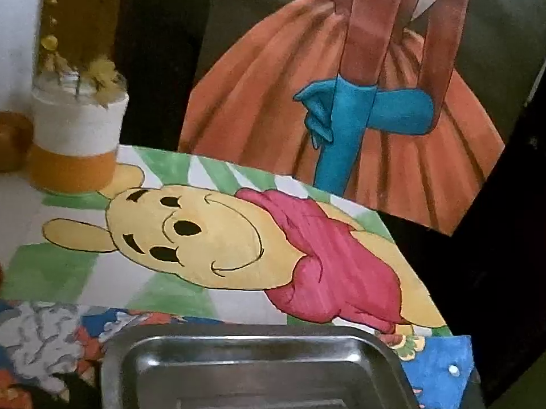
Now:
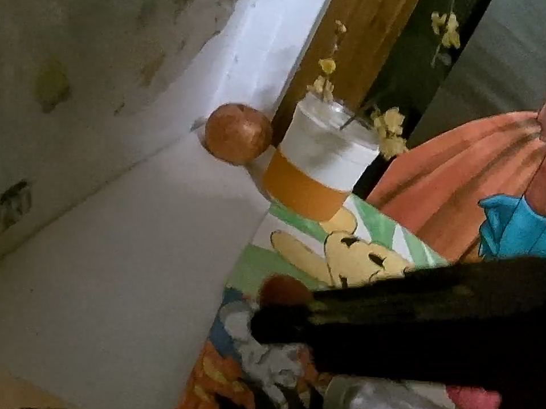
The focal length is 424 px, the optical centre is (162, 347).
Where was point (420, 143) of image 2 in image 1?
[211, 66]
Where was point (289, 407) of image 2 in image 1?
[70, 392]
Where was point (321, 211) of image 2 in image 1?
[96, 180]
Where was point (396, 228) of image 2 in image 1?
[193, 161]
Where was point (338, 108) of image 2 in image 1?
[75, 76]
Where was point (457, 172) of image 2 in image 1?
[259, 78]
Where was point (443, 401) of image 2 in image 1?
[266, 319]
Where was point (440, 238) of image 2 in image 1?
[268, 147]
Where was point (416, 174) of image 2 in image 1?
[218, 97]
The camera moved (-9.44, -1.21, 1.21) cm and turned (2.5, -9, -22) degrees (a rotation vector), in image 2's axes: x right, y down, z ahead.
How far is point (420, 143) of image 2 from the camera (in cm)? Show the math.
Same point in image 1: (211, 66)
Lens distortion: too large to triangulate
Estimated depth ≈ 51.3 cm
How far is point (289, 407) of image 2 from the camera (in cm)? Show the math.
Same point in image 1: (70, 392)
Lens distortion: small
With the camera's turn undone = (70, 392) rotated by (-2.5, 9, 22) degrees = (123, 384)
Shift in x = 123 - 289 = -166 px
Pixels from centre = 123 - 162 = -39 px
Depth = (focal length × move right - pixels from centre × move ahead) / shift = (424 × (-9.44) - (-39) × 1.21) / (-166) = (-4002.56 - (-47.19)) / (-166) = -3955.37 / (-166) = 23.8 cm
